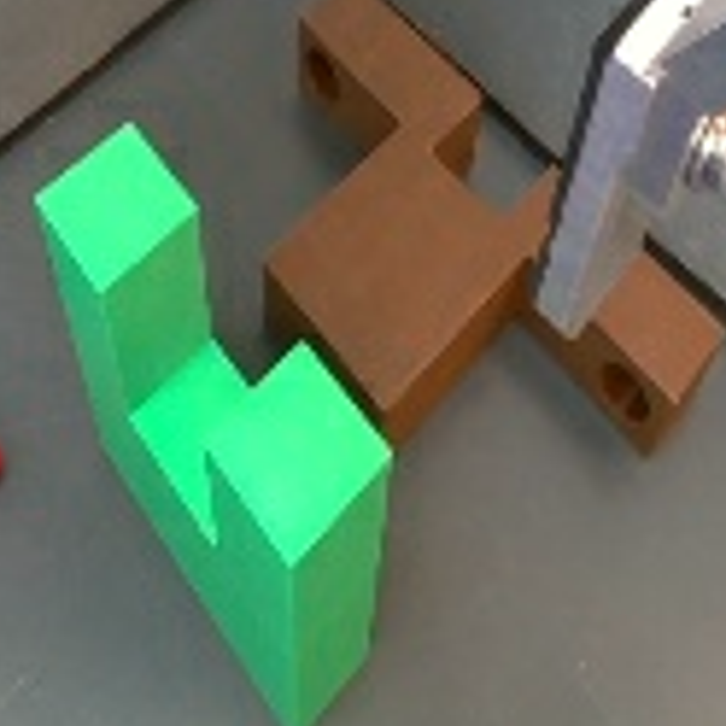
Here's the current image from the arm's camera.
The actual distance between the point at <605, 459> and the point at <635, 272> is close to 4.9 cm.
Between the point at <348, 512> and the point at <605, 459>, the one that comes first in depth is the point at <348, 512>.
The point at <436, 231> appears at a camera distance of 31.8 cm.
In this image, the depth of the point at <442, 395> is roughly 32.2 cm.
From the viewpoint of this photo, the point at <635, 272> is 31.5 cm away.
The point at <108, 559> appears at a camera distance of 29.6 cm.
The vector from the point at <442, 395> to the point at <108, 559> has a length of 11.9 cm.
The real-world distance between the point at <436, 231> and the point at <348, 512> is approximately 13.3 cm.
